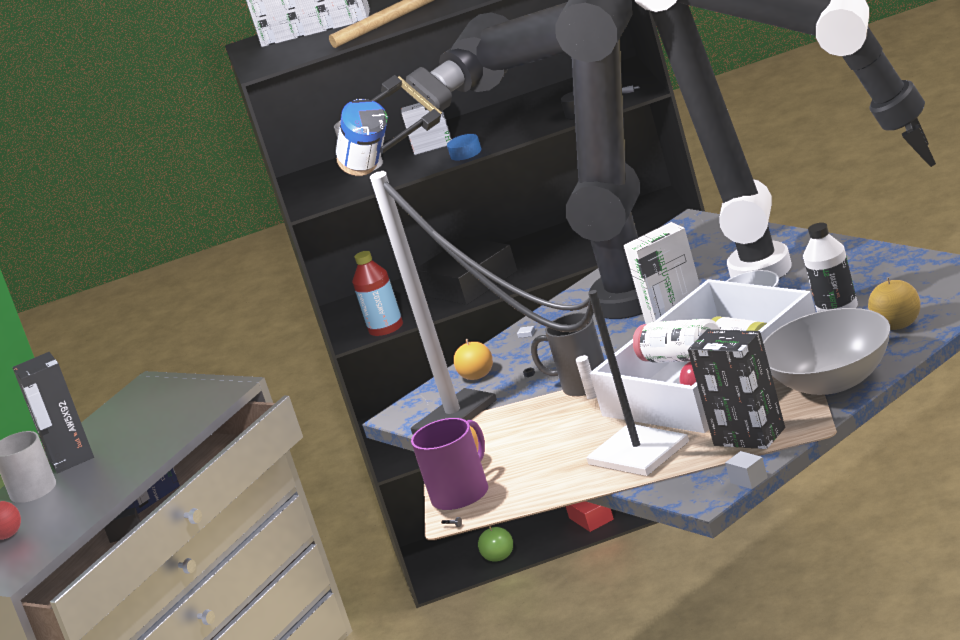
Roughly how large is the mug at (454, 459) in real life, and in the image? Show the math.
Physical size ~ 13.4 cm
Edge pixels: (441, 420), (469, 504)
Size in the image = sqrt((469 - 441)**2 + (504 - 420)**2) = 89 px
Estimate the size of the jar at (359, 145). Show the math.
Physical size ~ 13.0 cm
Edge pixels: (354, 174), (367, 99)
Size in the image = sqrt((367 - 354)**2 + (174 - 99)**2) = 76 px
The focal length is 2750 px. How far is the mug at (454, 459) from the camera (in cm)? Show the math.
Depth = focal length * physical size / size in the image = 2750 * 13.4 / 89 = 414.0 cm
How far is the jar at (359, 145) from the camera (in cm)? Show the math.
Depth = focal length * physical size / size in the image = 2750 * 13.0 / 76 = 470.4 cm
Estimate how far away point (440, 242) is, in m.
4.09
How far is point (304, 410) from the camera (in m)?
6.29
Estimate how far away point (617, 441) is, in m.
4.04
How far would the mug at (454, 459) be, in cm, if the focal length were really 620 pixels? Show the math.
Depth = focal length * physical size / size in the image = 620 * 13.4 / 89 = 93.3 cm
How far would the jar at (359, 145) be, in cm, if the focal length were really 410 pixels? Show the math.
Depth = focal length * physical size / size in the image = 410 * 13.0 / 76 = 70.1 cm
